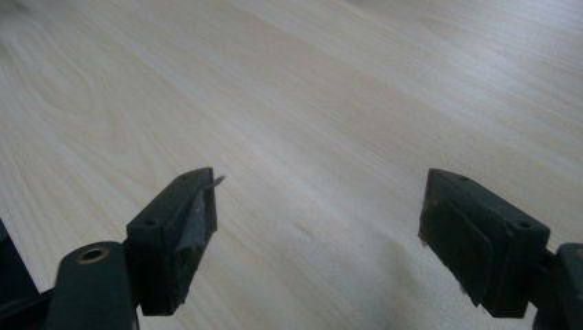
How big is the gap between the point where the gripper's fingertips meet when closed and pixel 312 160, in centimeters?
4.0

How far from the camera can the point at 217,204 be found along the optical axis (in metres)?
0.143

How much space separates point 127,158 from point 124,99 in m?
0.046

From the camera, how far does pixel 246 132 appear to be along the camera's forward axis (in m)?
0.163

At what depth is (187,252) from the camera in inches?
3.01

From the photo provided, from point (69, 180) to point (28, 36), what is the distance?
153 mm

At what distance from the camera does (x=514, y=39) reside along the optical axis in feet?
0.597

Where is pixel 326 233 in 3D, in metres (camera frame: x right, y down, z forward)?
(0.016, 0.030, 0.132)

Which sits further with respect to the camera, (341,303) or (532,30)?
(532,30)

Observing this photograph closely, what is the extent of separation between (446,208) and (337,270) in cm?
5.6

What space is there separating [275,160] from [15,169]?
0.145 meters

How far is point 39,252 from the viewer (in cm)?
13.9

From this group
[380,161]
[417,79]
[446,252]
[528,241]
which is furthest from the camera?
[417,79]

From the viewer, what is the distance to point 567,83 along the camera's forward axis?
0.530ft

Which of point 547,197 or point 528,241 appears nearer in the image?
point 528,241

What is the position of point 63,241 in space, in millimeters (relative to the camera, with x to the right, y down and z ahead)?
(-107, 36, 140)

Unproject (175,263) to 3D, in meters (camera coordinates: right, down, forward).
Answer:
(-0.027, 0.023, 0.069)

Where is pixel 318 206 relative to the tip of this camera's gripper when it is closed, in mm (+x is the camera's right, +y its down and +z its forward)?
(4, 13, 26)

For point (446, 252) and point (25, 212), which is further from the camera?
point (25, 212)

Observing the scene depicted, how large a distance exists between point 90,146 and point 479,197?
18.7cm

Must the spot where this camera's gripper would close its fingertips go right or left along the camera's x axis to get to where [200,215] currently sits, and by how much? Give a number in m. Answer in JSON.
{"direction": "left", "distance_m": 0.035}

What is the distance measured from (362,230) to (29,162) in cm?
18.3

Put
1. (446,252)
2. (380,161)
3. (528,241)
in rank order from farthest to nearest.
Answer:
(380,161), (446,252), (528,241)

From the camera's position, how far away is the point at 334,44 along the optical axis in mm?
193

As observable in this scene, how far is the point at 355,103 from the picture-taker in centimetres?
16.7

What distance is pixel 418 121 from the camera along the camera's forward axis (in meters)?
0.157

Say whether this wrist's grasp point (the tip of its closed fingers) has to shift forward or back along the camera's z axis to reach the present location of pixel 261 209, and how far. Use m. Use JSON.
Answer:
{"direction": "forward", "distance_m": 0.028}
